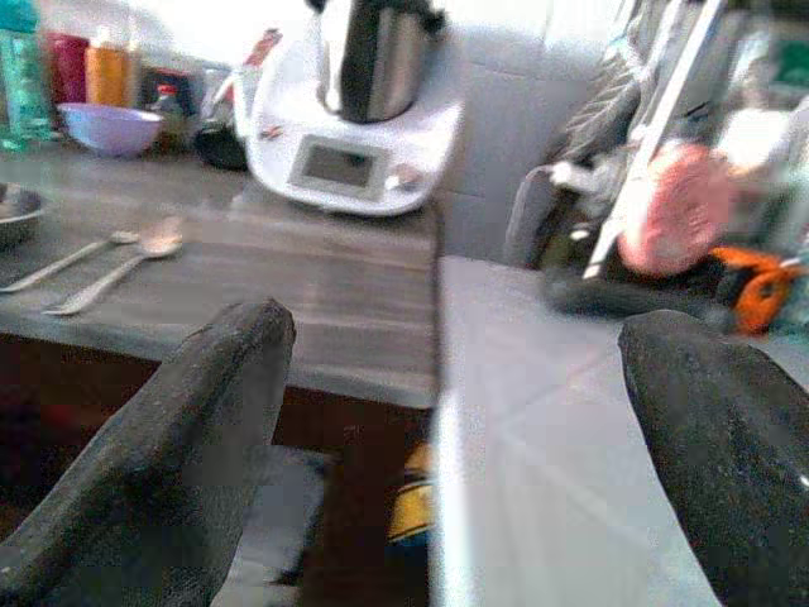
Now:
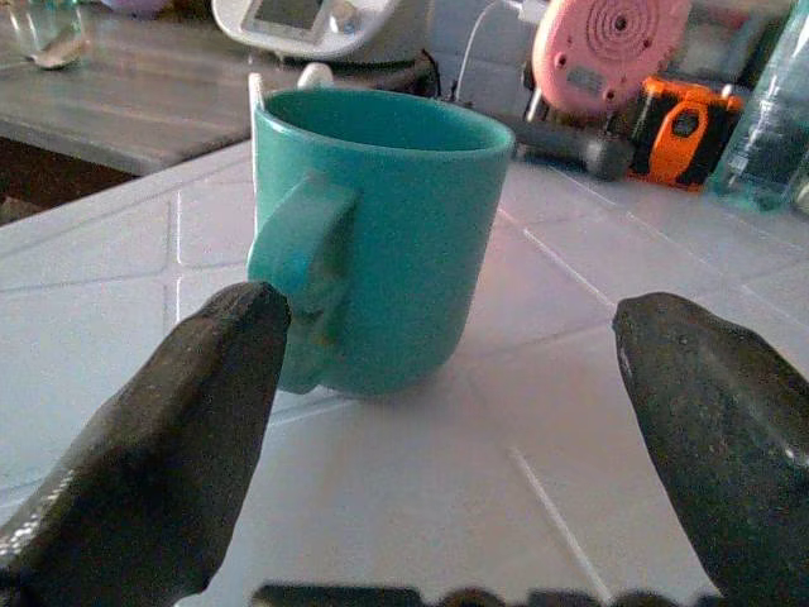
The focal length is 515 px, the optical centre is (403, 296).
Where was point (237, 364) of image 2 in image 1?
on the gripper
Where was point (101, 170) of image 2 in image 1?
[341, 400]
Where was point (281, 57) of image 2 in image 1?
[329, 211]
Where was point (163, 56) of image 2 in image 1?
[225, 219]
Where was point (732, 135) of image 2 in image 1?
[792, 294]
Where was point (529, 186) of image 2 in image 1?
hidden
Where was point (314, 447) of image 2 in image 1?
out of view
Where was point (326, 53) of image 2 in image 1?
[387, 210]
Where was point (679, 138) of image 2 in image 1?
[760, 300]
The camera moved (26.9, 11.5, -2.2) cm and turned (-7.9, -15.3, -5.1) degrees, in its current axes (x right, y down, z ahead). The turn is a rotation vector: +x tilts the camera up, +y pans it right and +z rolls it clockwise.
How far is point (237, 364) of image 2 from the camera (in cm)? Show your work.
Match in image 1: it moves with the camera, so can't triangulate
Depth by eye ≈ 7.3 cm
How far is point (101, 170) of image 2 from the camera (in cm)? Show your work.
Match in image 1: (341, 400)
Lens distortion: small
Without the rotation = (341, 400) rotated by (7.9, 15.3, 5.1) degrees = (474, 328)
Disparity in x = 474 - 101 = 373 px
Pixels from centre = 474 - 403 = 71 px
Depth = (focal length · move right - pixels from centre · move ahead) / disparity = (515 · 26.9 - 71 · (-2.2)) / 373 = (13853.5 - (-156.2)) / 373 = 14009.7 / 373 = 37.6 cm
